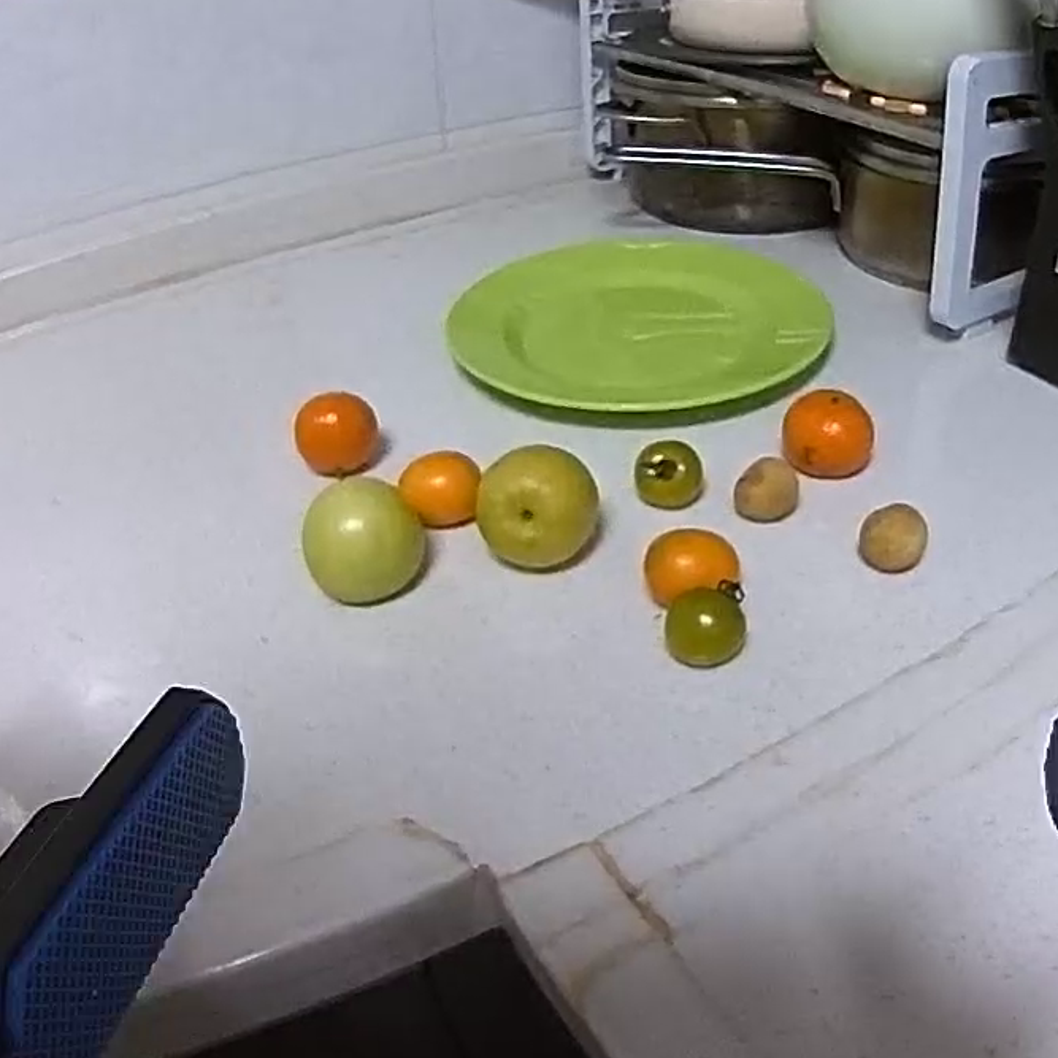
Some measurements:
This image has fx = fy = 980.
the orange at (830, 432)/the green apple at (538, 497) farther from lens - The orange.
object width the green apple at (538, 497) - 4.7 cm.
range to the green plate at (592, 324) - 58.2 cm.
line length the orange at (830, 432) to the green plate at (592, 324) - 19.8 cm.
